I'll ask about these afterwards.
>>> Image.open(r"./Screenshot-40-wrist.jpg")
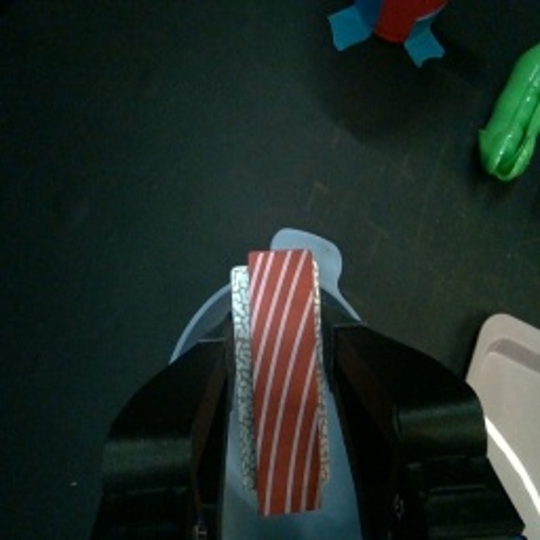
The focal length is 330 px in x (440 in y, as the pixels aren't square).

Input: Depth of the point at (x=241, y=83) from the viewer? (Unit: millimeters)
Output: roughly 237 millimeters
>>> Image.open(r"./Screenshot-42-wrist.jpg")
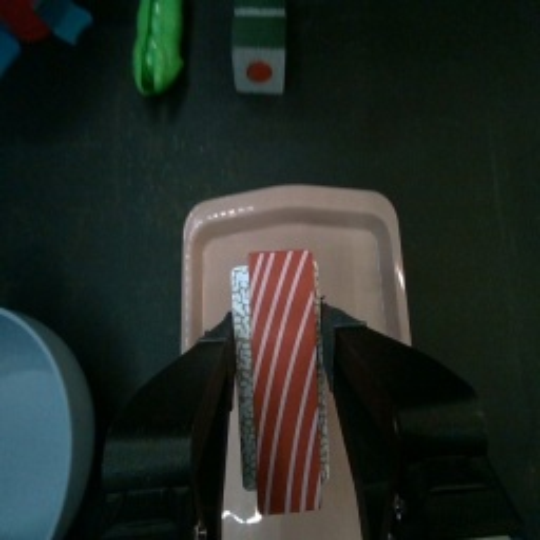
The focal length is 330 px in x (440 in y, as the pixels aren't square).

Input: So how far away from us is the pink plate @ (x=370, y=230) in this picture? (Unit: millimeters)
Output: roughly 236 millimeters
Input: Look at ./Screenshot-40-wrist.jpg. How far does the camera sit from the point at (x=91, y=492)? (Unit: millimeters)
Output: roughly 203 millimeters
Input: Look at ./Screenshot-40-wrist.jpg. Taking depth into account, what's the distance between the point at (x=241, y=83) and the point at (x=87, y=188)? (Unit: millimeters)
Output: roughly 120 millimeters
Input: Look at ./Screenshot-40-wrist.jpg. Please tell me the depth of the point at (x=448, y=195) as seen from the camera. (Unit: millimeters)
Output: roughly 231 millimeters
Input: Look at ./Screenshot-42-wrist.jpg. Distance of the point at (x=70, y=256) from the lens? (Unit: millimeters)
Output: roughly 236 millimeters
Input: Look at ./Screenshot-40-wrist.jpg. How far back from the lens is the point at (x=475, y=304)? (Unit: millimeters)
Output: roughly 222 millimeters
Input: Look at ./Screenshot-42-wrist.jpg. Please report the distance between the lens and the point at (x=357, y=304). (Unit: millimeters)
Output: roughly 230 millimeters
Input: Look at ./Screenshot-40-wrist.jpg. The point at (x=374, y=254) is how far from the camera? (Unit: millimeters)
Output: roughly 225 millimeters
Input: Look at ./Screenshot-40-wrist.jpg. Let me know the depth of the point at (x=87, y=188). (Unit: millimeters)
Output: roughly 225 millimeters
